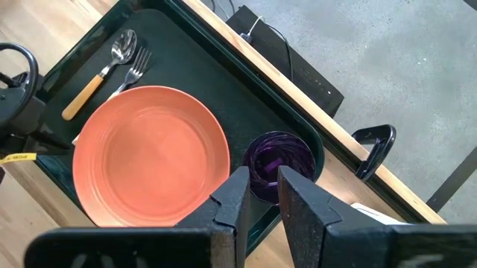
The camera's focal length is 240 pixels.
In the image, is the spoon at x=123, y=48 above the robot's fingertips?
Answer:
yes
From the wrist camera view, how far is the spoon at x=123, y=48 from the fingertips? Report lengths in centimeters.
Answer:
41.1 centimeters
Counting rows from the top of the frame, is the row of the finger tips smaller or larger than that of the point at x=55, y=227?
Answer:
smaller
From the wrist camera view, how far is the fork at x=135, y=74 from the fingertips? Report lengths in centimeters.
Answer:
39.0 centimeters
